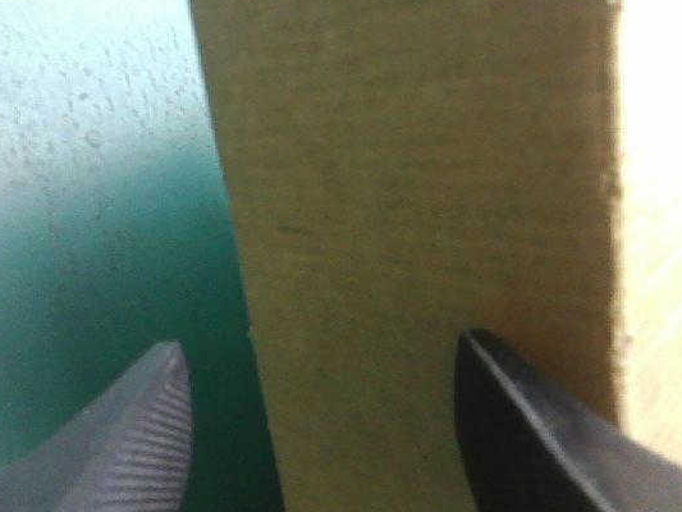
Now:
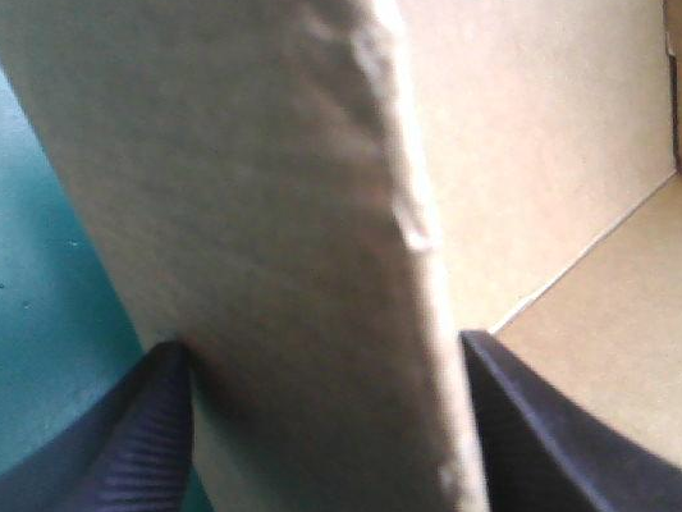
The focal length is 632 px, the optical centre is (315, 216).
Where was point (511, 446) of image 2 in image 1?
on the gripper
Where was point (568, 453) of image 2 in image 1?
on the gripper
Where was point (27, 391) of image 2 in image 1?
out of view
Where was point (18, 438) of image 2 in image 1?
out of view
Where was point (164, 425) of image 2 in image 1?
on the gripper
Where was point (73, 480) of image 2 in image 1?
on the gripper
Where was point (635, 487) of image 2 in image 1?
on the gripper
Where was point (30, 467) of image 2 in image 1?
on the gripper
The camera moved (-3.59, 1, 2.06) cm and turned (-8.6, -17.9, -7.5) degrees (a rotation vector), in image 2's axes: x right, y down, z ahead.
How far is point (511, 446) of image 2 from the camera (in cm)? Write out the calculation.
Same point in image 1: it moves with the camera, so can't triangulate
Estimated depth ~ 8.9 cm
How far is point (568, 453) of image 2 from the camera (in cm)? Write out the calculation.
Same point in image 1: it moves with the camera, so can't triangulate
Estimated depth ~ 7.6 cm
